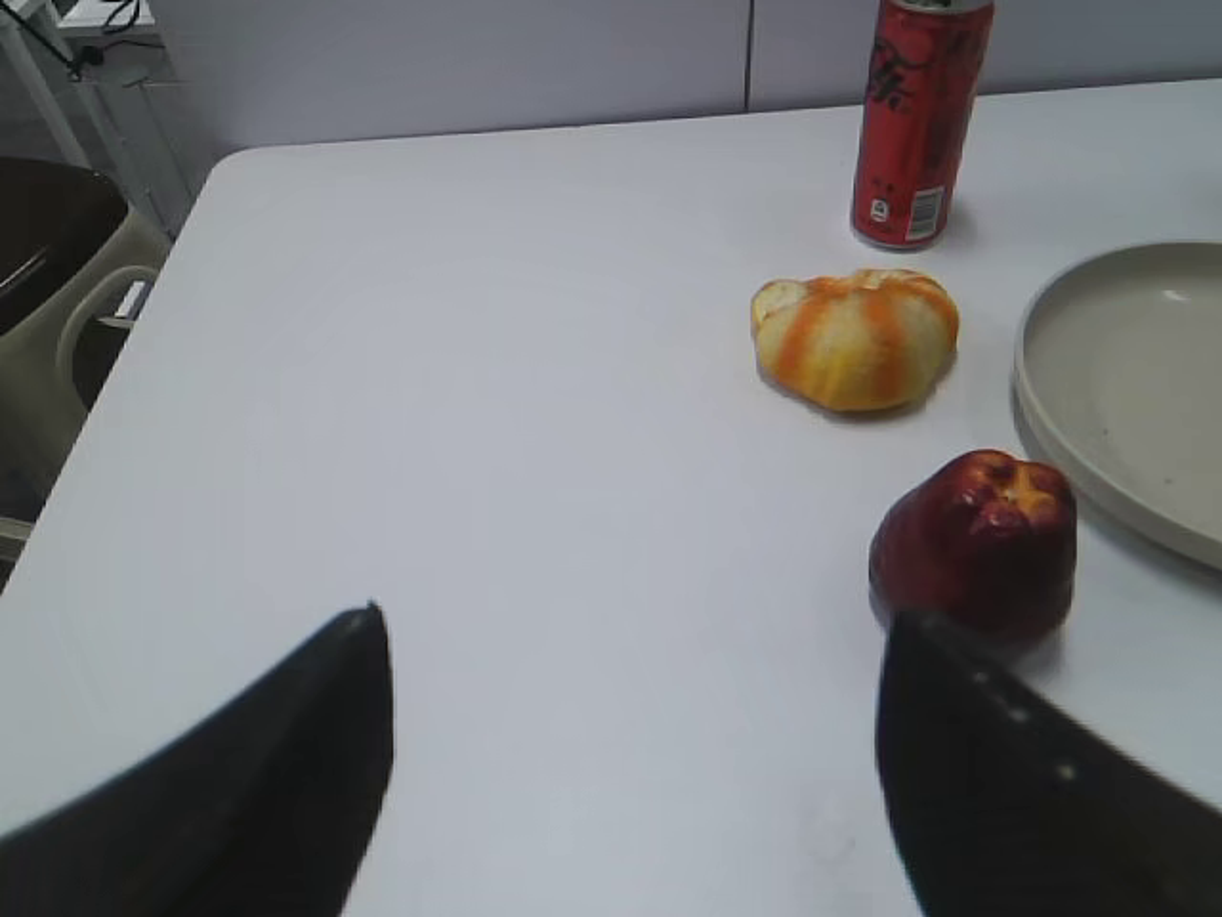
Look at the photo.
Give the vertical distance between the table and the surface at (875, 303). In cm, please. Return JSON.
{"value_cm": 4.5}
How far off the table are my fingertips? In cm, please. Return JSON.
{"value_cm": 22.2}
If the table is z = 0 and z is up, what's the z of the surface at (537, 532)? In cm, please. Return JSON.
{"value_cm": 0.0}
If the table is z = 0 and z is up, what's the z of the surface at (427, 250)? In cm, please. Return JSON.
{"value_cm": 0.0}
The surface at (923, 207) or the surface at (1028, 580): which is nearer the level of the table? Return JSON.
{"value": "surface at (923, 207)"}
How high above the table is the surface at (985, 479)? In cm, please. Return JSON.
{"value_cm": 7.1}
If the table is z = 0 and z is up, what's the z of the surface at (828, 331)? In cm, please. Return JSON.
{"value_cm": 3.8}
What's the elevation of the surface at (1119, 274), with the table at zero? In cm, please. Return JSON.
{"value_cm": 2.0}
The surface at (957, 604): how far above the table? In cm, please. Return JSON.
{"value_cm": 3.8}
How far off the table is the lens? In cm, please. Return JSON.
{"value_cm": 33.1}
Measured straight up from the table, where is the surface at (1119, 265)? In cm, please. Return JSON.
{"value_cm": 2.5}
